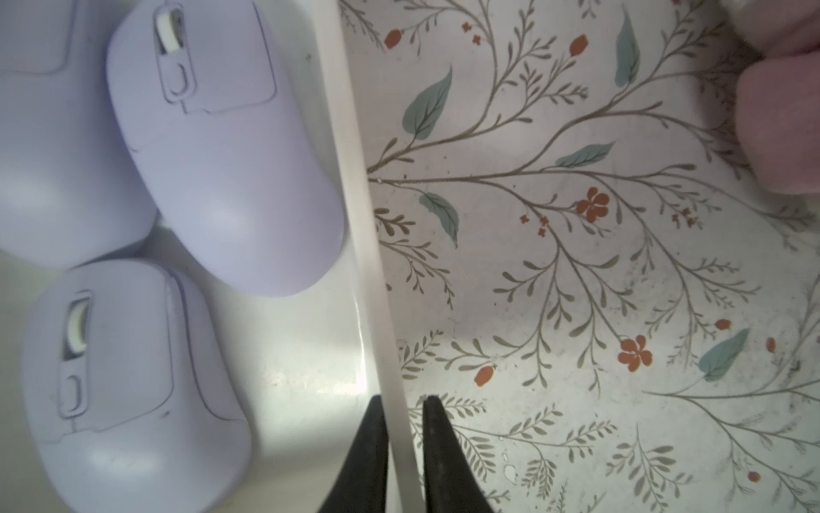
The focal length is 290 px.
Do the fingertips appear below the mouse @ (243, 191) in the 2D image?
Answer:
Yes.
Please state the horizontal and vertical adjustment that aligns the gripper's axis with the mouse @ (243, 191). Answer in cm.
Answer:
Go 5.6 centimeters to the left and 6.2 centimeters up.
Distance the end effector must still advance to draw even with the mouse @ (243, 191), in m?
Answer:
Estimated 0.032 meters.
